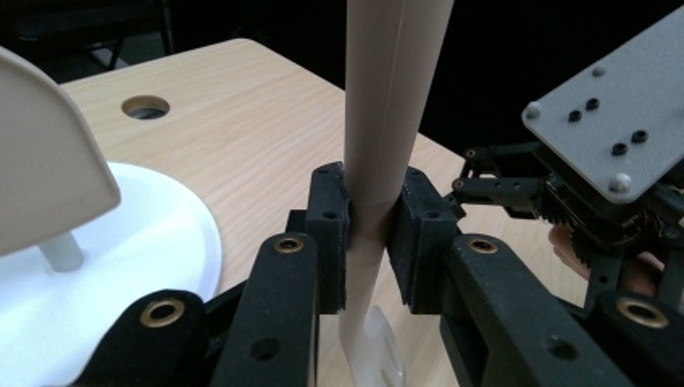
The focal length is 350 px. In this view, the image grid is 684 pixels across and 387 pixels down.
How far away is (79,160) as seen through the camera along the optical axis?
0.16m

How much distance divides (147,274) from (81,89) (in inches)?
10.81

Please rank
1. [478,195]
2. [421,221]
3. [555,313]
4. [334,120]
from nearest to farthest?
[555,313] → [421,221] → [478,195] → [334,120]

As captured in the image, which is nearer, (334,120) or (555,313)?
(555,313)

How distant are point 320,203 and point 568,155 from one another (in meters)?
0.11

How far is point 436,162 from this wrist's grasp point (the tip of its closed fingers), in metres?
0.38

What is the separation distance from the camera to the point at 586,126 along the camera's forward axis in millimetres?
143

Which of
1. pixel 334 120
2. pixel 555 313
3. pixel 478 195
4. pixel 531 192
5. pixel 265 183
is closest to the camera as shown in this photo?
pixel 555 313

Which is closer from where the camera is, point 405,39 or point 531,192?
point 405,39

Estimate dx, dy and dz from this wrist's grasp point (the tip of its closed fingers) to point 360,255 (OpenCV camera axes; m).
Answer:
(-0.004, 0.018, 0.002)

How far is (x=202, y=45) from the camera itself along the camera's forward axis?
1.45 m

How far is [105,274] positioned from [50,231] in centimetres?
9.1

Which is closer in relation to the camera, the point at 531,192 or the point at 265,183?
the point at 531,192

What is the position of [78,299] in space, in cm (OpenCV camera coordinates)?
(-17.6, 7.1, 23.3)

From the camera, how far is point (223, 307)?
0.228 feet

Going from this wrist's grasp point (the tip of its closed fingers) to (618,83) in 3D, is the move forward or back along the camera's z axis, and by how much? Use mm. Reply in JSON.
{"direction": "forward", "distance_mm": 29}

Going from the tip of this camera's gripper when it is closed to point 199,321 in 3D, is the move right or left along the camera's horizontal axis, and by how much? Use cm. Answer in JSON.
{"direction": "left", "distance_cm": 3.4}

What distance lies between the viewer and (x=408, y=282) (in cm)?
8.8

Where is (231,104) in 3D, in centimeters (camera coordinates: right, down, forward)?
(-14.1, -11.6, 44.9)

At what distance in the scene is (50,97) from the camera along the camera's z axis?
14.4 centimetres

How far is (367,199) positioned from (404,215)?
0.01 meters

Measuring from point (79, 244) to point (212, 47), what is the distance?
38.8 cm

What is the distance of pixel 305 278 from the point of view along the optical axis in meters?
0.07

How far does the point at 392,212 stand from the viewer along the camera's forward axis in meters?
0.10

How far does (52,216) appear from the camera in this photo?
16.7cm

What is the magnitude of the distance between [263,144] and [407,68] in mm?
361

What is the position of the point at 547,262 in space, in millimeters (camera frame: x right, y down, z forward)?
(229, 76, 387)
